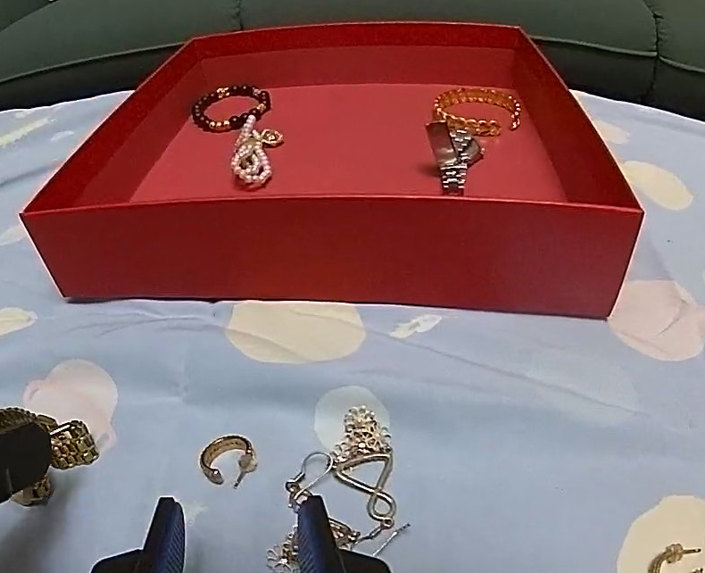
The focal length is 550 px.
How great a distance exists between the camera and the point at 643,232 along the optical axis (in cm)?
24.2

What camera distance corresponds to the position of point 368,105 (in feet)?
1.166

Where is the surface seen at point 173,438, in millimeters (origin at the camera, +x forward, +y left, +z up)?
(169, 58, -50)

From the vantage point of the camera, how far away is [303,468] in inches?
6.29

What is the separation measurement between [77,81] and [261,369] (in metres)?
1.021

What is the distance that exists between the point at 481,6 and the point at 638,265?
2.333ft

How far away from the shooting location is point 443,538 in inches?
5.54

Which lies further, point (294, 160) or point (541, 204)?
point (294, 160)

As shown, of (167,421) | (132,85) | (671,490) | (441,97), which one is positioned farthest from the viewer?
(132,85)

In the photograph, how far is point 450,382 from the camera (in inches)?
7.15

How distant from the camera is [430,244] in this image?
18.9 cm

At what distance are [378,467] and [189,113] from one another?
0.298 metres

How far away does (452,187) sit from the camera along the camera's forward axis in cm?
26.5

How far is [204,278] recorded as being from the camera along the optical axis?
0.211 m

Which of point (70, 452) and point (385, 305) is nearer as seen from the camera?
point (70, 452)

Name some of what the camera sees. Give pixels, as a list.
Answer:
- watch (60,446)

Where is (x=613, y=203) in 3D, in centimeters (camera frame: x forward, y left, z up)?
(19.6, -10.3, 3.5)
